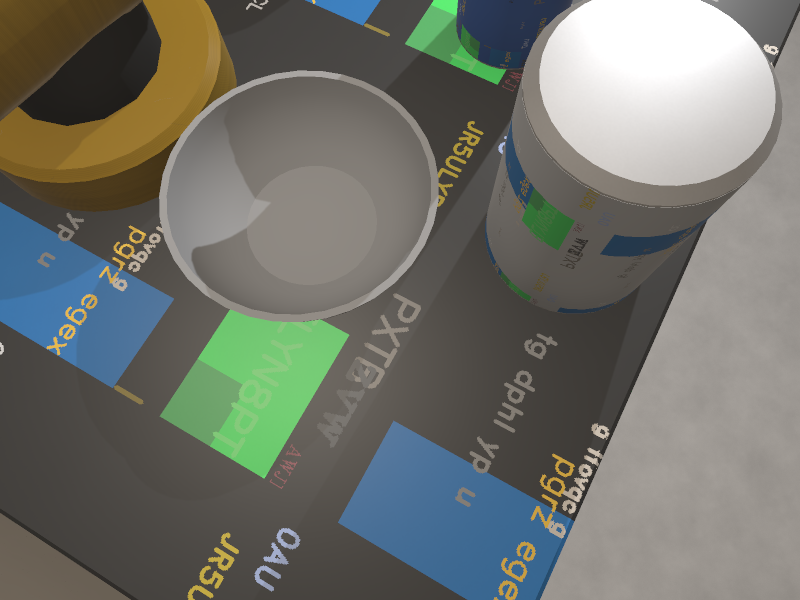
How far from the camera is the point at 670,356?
3.163 ft

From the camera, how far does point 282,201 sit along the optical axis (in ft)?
0.939

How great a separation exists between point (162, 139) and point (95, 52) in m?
0.040

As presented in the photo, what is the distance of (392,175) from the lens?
0.911 ft

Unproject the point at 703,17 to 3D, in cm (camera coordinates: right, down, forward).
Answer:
(8.9, -8.3, 18.4)

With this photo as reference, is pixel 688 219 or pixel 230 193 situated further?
pixel 230 193

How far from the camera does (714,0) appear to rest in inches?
12.64

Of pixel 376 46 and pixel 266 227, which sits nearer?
pixel 266 227

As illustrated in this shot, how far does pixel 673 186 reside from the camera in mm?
167

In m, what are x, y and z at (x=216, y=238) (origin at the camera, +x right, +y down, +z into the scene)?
(-0.079, -0.027, 0.270)

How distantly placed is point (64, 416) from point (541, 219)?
0.209m

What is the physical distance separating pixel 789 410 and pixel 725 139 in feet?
3.061

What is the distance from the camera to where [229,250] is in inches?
10.70

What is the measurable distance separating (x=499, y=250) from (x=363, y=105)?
87 millimetres

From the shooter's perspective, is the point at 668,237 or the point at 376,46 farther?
the point at 376,46

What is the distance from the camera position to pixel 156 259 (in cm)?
28.3

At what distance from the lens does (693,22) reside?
0.602 ft
